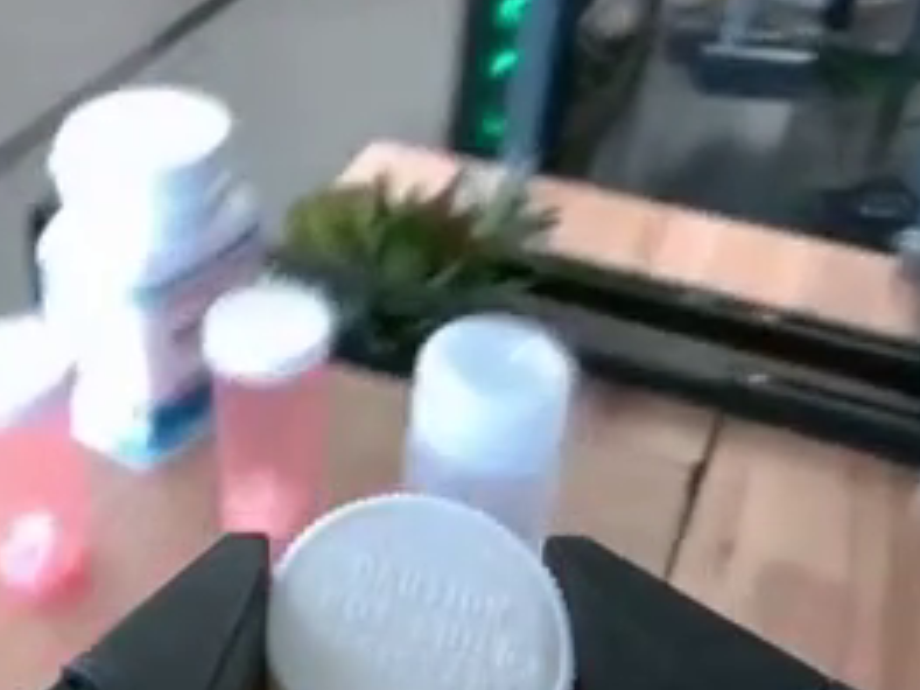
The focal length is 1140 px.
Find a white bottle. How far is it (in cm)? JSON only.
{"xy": [148, 246], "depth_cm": 26.4}
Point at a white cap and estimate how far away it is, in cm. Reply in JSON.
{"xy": [421, 628], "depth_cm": 9.7}
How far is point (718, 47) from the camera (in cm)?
228.4
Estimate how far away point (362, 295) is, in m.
0.491
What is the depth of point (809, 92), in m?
2.332
